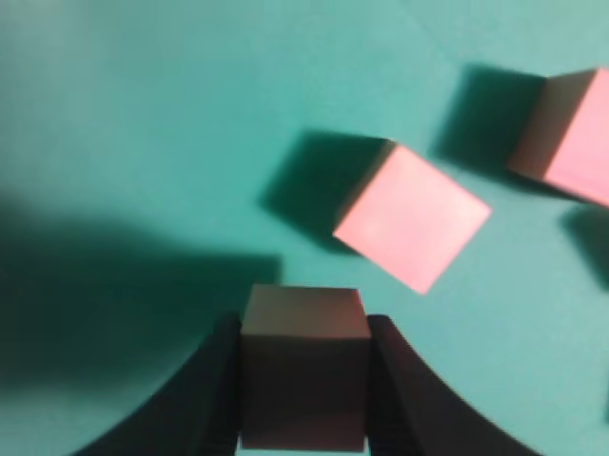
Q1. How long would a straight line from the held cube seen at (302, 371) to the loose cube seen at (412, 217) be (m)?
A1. That's roughly 0.05 metres.

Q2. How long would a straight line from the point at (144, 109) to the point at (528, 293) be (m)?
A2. That's roughly 0.14 metres.

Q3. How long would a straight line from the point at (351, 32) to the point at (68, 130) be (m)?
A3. That's roughly 0.10 metres.

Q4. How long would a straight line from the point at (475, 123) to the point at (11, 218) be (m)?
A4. That's roughly 0.16 metres.

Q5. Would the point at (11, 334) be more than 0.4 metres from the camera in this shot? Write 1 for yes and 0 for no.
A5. 0

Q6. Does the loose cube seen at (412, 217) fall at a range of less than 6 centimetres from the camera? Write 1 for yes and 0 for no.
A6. 0

